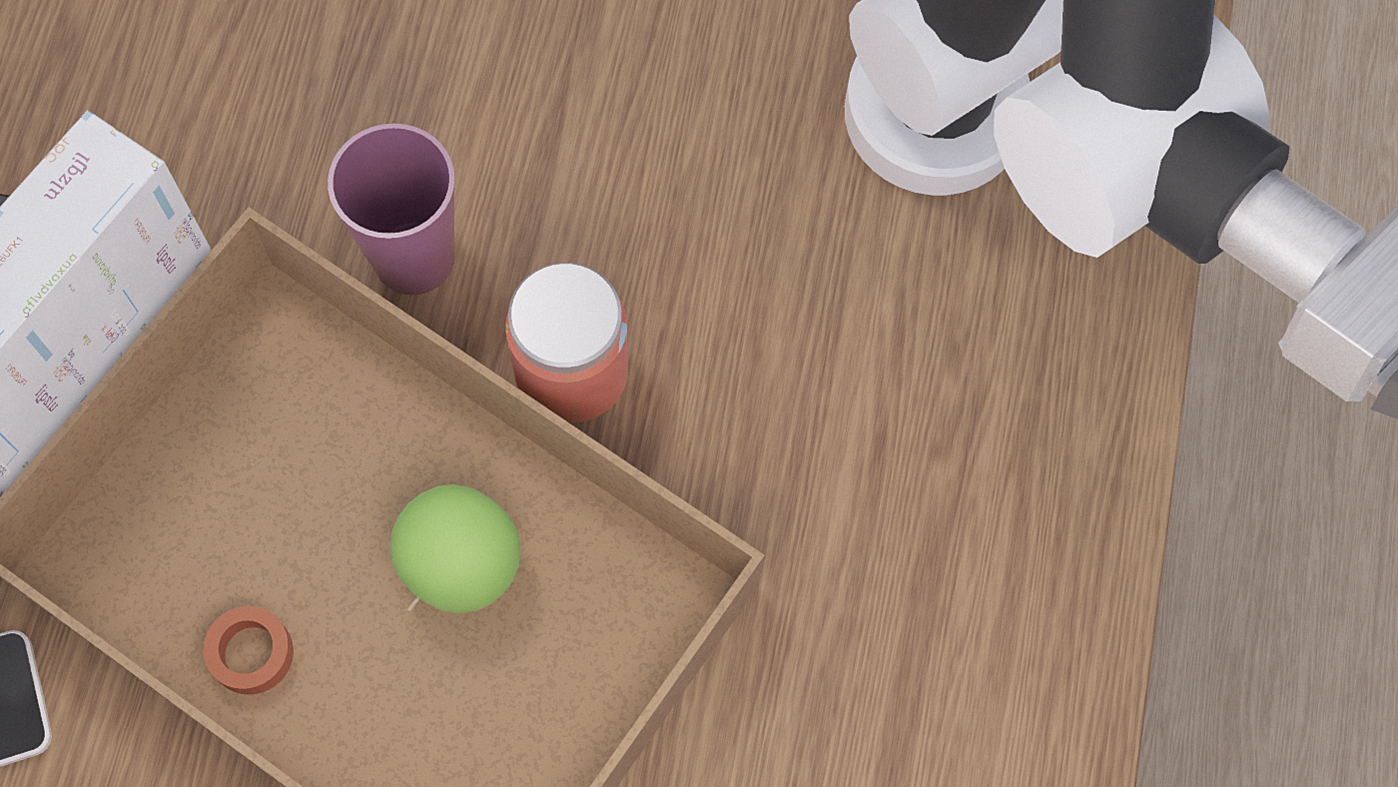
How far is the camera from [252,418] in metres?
1.219

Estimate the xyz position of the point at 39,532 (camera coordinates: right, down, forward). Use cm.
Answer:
(-40.0, 8.5, 118.4)

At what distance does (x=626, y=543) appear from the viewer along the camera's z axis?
1.197m

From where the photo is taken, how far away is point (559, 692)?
116.6 cm

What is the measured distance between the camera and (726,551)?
1.148m

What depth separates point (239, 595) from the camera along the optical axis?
3.877 ft

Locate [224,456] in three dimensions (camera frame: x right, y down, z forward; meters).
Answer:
(-0.295, 0.039, 1.211)

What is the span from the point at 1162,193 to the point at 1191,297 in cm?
34.2

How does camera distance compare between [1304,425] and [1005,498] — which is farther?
[1304,425]

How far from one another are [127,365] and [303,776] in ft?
0.867

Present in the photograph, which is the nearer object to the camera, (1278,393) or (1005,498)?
(1005,498)

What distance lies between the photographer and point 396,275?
121.2 centimetres

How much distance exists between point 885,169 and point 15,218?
53.8 cm

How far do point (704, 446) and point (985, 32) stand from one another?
308 mm

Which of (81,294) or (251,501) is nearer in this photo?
(81,294)

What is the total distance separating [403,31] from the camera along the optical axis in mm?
1316

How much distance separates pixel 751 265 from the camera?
4.148 feet
